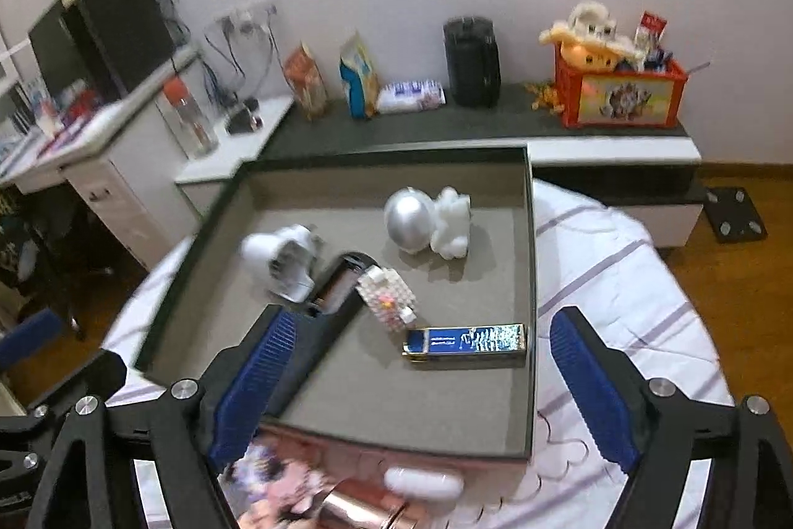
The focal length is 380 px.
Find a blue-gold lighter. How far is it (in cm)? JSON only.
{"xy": [467, 339], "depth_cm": 23.5}
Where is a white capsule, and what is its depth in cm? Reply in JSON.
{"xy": [424, 484], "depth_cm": 16.1}
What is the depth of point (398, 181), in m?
0.341
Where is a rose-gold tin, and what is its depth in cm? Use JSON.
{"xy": [368, 521], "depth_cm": 14.9}
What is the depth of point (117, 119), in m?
0.761
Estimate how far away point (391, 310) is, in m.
0.232
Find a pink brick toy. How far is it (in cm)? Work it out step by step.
Position in the image: (387, 298)
Endpoints: (367, 269), (410, 327)
Size in pixels = sqrt((410 - 367)^2 + (327 - 269)^2) = 72 px
Real size: about 4.6 cm
Depth = focal length * real size / size in pixels = 380 * 4.6 / 72 = 24.3 cm
